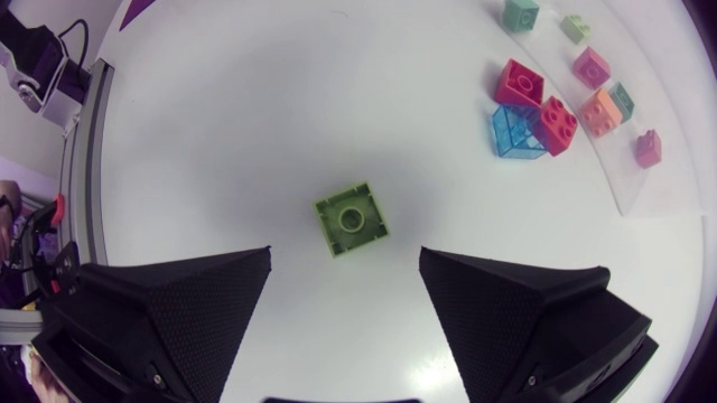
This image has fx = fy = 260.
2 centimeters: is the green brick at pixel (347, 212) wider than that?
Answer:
Yes
